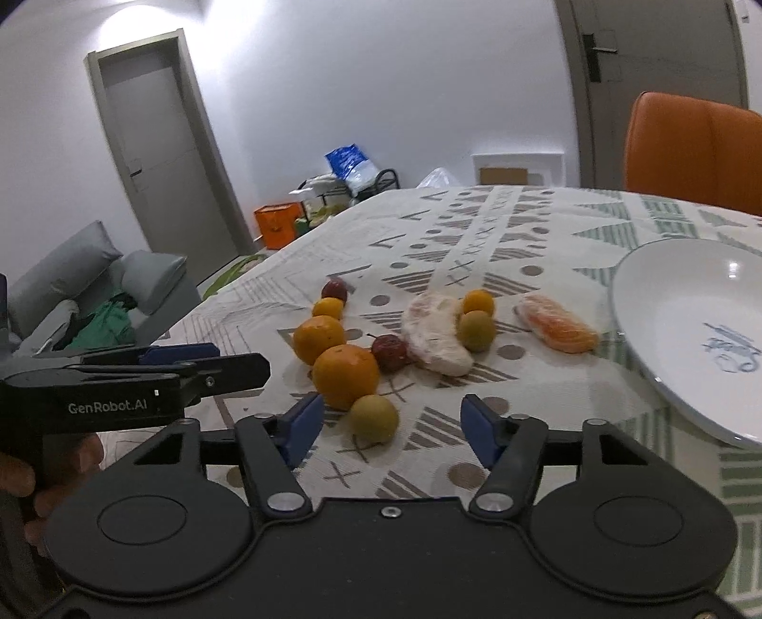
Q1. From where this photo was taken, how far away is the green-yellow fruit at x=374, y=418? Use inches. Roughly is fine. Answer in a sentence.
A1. The green-yellow fruit at x=374, y=418 has a depth from the camera of 7 inches.

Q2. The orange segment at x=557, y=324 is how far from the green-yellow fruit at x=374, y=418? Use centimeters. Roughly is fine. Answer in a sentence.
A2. The 3D distance between the green-yellow fruit at x=374, y=418 and the orange segment at x=557, y=324 comes to 13 centimeters.

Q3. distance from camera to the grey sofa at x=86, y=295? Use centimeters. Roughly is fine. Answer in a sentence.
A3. The distance from the camera to the grey sofa at x=86, y=295 is 149 centimeters.

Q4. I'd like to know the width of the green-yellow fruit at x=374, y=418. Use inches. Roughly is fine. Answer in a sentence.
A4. A grasp on the green-yellow fruit at x=374, y=418 requires a jaw opening of about 1 inch.

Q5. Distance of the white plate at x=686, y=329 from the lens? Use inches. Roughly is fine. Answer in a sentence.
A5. The distance between the lens and the white plate at x=686, y=329 is 7 inches.

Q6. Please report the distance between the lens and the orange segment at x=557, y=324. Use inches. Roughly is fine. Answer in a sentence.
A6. Measured from the camera, the orange segment at x=557, y=324 is 8 inches away.

